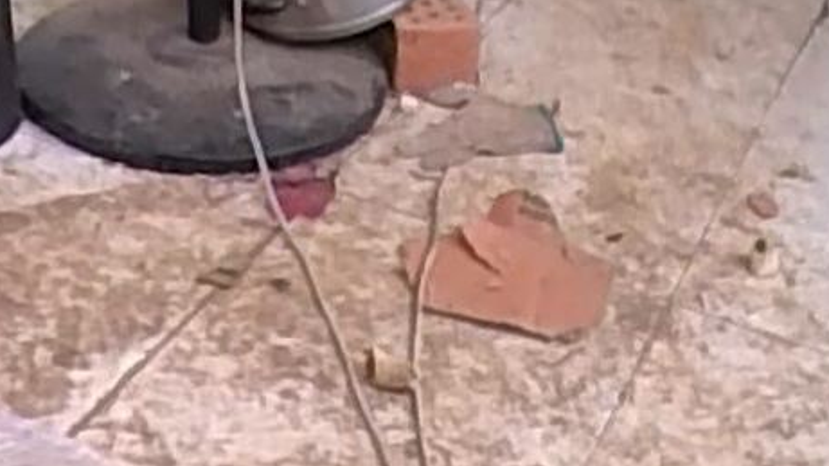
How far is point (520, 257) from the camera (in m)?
1.343
